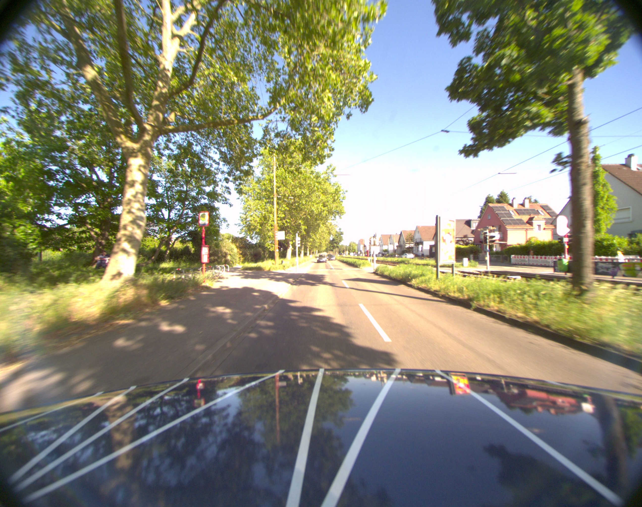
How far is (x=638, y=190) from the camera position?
2220 cm

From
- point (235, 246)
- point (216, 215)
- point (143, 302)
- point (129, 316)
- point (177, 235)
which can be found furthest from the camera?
point (235, 246)

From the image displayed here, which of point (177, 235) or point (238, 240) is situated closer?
point (177, 235)

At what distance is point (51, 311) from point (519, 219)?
5222cm

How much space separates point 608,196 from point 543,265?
36.0ft

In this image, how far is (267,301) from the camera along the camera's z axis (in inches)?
308

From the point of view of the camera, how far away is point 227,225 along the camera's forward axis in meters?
22.3

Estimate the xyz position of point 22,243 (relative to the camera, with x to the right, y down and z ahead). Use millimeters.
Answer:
(-10963, -450, 8247)

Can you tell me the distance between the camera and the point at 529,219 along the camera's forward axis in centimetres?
3850

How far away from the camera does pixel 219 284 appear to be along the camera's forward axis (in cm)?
1156

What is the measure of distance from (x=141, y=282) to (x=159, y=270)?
7.92m

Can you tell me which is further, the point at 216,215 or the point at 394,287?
the point at 216,215

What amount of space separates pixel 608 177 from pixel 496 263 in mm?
14259

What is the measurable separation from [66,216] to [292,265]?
1796cm

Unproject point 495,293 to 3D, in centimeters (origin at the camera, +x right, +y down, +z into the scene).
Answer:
(512, 110, 666)

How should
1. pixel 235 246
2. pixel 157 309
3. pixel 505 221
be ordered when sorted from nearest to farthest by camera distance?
pixel 157 309 < pixel 235 246 < pixel 505 221

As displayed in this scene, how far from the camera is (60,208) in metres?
15.7

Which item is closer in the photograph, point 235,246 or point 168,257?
point 168,257

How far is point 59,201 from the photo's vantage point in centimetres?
1509

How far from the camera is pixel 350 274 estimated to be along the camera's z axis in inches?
728

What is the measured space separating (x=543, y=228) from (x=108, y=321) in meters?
52.4

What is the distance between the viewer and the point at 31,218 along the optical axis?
13.6m

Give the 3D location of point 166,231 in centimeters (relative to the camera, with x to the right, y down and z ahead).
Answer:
(-1364, -216, 1970)
